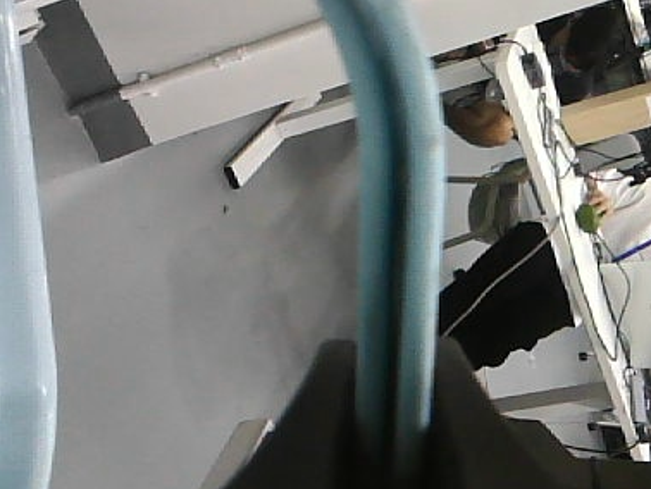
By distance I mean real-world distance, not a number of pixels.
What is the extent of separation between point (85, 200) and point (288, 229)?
0.76 metres

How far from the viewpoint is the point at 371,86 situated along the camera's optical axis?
0.09m

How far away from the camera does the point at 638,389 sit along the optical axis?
2133mm

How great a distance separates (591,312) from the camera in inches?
75.20

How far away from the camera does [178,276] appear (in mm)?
1756

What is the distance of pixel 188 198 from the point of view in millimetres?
1832

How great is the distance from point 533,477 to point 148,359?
160.3cm

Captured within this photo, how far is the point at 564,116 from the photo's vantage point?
217.5cm

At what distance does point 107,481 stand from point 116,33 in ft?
2.48

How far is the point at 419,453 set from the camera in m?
0.09

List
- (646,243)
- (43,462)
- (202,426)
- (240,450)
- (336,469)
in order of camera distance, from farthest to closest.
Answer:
1. (646,243)
2. (202,426)
3. (240,450)
4. (43,462)
5. (336,469)

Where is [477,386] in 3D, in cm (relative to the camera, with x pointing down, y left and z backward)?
(1.6, -1.7, -9.7)

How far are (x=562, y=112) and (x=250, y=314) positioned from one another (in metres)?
0.96

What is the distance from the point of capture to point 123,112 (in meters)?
1.54

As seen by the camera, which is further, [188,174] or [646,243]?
[646,243]

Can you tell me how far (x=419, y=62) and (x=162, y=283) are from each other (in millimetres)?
1656

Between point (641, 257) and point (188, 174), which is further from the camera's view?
point (641, 257)

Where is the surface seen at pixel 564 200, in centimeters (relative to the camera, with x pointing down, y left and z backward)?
(-10.1, -55.2, -193.1)

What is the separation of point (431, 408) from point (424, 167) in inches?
1.00

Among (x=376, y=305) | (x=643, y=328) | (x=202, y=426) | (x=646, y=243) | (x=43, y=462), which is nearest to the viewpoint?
(x=376, y=305)

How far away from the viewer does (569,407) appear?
239.3 centimetres

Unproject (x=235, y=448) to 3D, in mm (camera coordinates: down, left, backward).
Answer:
(120, 53, -523)

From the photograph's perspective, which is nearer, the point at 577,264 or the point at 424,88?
the point at 424,88
